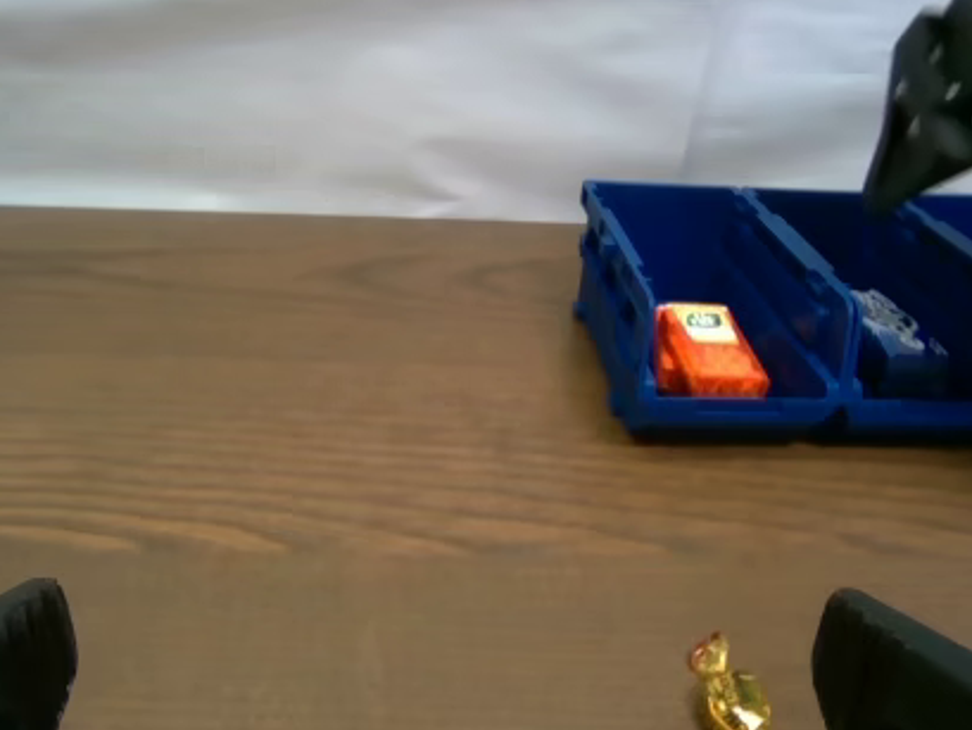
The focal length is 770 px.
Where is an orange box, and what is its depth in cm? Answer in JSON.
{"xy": [707, 360], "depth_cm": 37.4}
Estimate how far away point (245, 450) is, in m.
0.370
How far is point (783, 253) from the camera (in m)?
0.407
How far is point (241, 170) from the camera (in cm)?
58.3
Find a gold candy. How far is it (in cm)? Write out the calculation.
Location: (733, 697)
Edge pixels: (705, 725), (760, 689)
Size in the image = √((760 − 705)² + (725 − 689)²) = 66 px
Physical size ≈ 2.3 cm
Depth = focal length × physical size / size in the image = 770 × 2.3 / 66 = 26.8 cm
